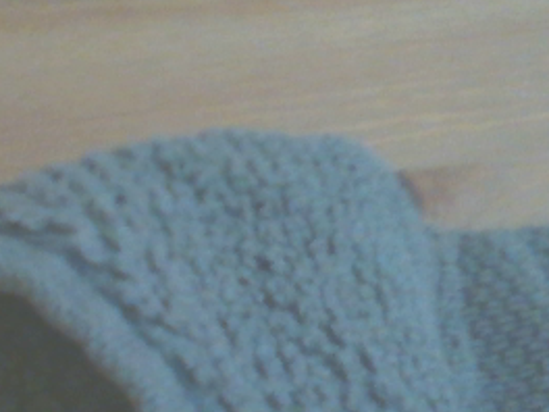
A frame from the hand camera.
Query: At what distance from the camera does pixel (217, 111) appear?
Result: 32 cm
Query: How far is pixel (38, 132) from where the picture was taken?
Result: 30 cm
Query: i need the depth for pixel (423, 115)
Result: 34 cm
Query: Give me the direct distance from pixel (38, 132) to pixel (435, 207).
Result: 10 cm
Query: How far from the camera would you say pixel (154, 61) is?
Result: 32 cm
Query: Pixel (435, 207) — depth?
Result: 33 cm
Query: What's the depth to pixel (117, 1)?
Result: 32 cm
